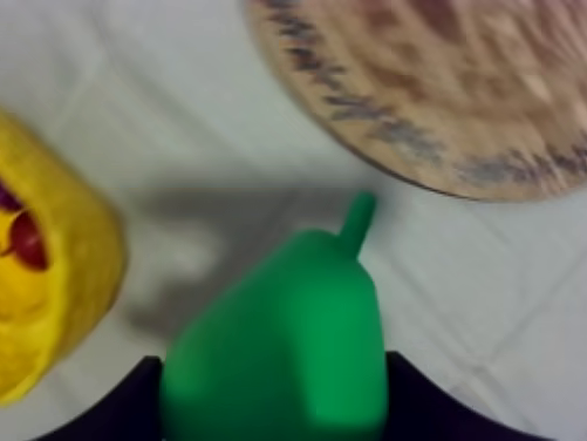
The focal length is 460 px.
Which is further into the scene, the spot at pixel 42,117 or the round wooden board at 452,95?
A: the spot at pixel 42,117
B: the round wooden board at 452,95

A

Let me know the depth of the yellow basket at 89,252.
A: 27.6 cm
B: 18.2 cm
C: 12.0 cm
D: 41.8 cm

A

Need depth of the grey-white cloth at 159,70 from the camera.
A: 20.8 cm
B: 31.1 cm

B

